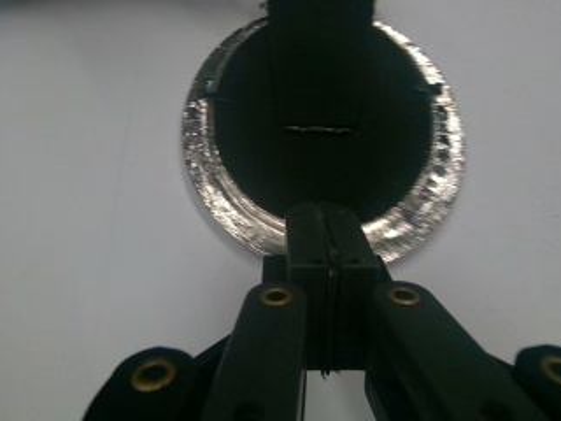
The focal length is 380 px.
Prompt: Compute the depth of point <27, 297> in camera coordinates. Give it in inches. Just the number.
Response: 5.1

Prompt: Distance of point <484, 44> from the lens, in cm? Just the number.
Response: 22.0

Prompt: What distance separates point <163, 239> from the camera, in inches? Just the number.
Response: 5.7

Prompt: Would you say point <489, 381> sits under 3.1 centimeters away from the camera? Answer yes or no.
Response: No

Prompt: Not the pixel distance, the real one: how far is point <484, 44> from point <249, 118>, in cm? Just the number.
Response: 15.4

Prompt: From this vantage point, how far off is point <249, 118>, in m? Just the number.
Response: 0.169

